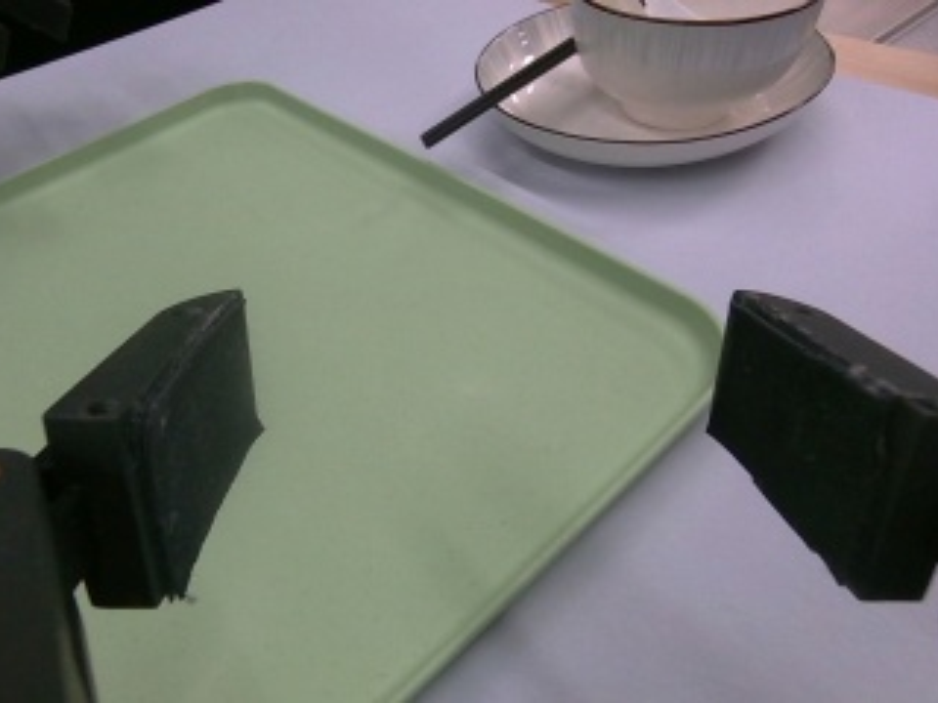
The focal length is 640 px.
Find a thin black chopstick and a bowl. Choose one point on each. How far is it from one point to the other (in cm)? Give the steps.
Thin black chopstick: pixel (567, 48), depth ≈ 33.9 cm
Bowl: pixel (681, 57), depth ≈ 27.6 cm
Difference across the image ≈ 5.1 cm
Depth difference = 33.9 - 27.6 = 6.3 cm
Total distance = sqrt(difference across the image^2 + depth difference^2) = sqrt(5.1^2 + 6.3^2) = 8.1 cm
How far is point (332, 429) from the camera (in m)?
0.229
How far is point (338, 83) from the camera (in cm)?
43.8
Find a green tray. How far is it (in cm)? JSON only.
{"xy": [485, 367], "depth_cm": 23.9}
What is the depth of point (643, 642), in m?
0.168
